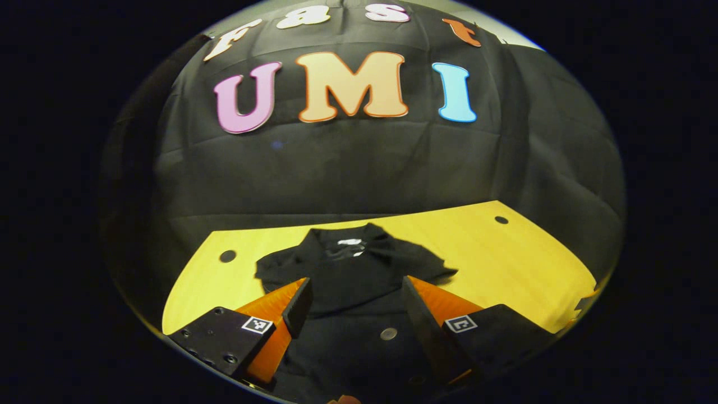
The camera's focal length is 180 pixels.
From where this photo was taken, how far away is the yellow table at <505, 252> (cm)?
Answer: 31.2
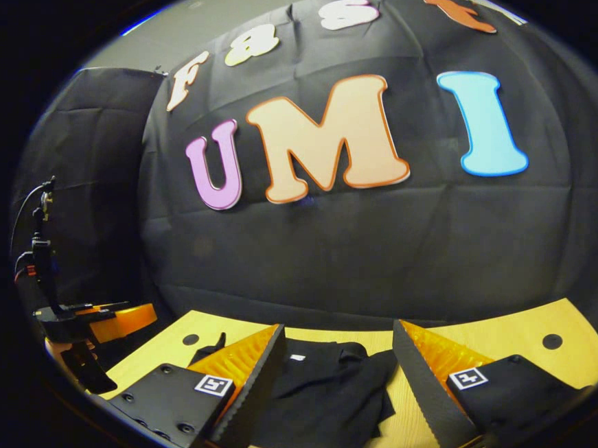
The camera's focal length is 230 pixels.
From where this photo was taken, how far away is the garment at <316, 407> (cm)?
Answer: 21.3
